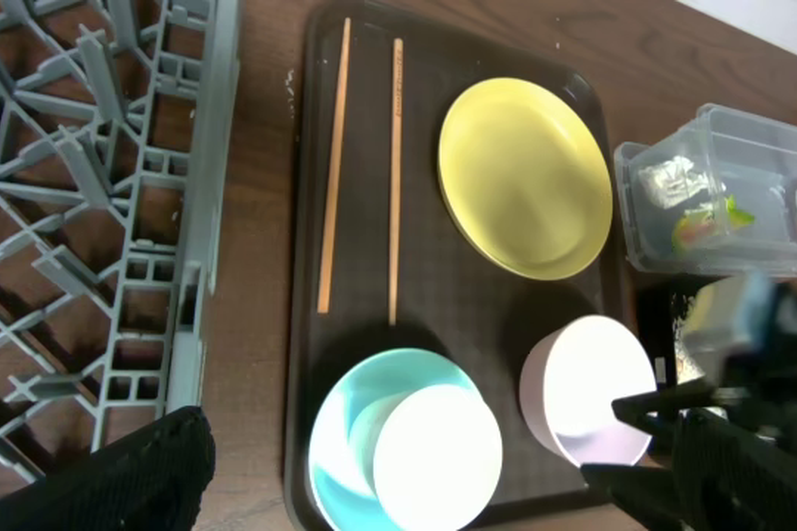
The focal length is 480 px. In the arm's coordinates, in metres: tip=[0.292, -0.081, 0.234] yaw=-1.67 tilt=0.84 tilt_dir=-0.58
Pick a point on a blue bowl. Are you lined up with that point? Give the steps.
Blue bowl: at (403, 369)
Going straight down, the gripper lands at: (259, 407)
Gap right in the image ~ 0.078 m
Gap up in the image ~ 0.025 m
Image right, in the arm's axes = (cos(yaw), sin(yaw)) = (cos(-1.67), sin(-1.67)) = (-0.099, -0.995)
Image up, in the arm's axes = (-sin(yaw), cos(yaw)) = (0.995, -0.099)
Move = gap right * image right + gap up * image up = 0.078 * (-0.099, -0.995) + 0.025 * (0.995, -0.099) = (0.017, -0.080) m
Target = tip + move = (0.292, -0.081) + (0.017, -0.080) = (0.309, -0.161) m
Distance to move = sqrt(0.017**2 + (-0.080)**2) = 0.082 m
Lined up (within 0.02 m)? 0.082 >= 0.02, so no
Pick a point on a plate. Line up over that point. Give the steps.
Plate: at (521, 162)
Going straight down, the gripper lands at: (259, 407)
Gap right in the image ~ 0.204 m
Gap up in the image ~ 0.215 m
Image right, in the arm's axes = (cos(yaw), sin(yaw)) = (cos(-1.67), sin(-1.67)) = (-0.099, -0.995)
Image up, in the arm's axes = (-sin(yaw), cos(yaw)) = (0.995, -0.099)
Move = gap right * image right + gap up * image up = 0.204 * (-0.099, -0.995) + 0.215 * (0.995, -0.099) = (0.194, -0.224) m
Target = tip + move = (0.292, -0.081) + (0.194, -0.224) = (0.486, -0.305) m
Distance to move = sqrt(0.194**2 + (-0.224)**2) = 0.296 m
Lined up already (within 0.02 m)? 0.296 >= 0.02, so no
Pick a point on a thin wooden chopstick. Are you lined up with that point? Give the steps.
Thin wooden chopstick: at (344, 46)
Going straight down, the gripper lands at: (259, 407)
Gap right in the image ~ 0.034 m
Gap up in the image ~ 0.276 m
Image right, in the arm's axes = (cos(yaw), sin(yaw)) = (cos(-1.67), sin(-1.67)) = (-0.099, -0.995)
Image up, in the arm's axes = (-sin(yaw), cos(yaw)) = (0.995, -0.099)
Move = gap right * image right + gap up * image up = 0.034 * (-0.099, -0.995) + 0.276 * (0.995, -0.099) = (0.271, -0.061) m
Target = tip + move = (0.292, -0.081) + (0.271, -0.061) = (0.563, -0.142) m
Distance to move = sqrt(0.271**2 + (-0.061)**2) = 0.278 m
Lined up (within 0.02 m)? 0.278 >= 0.02, so no
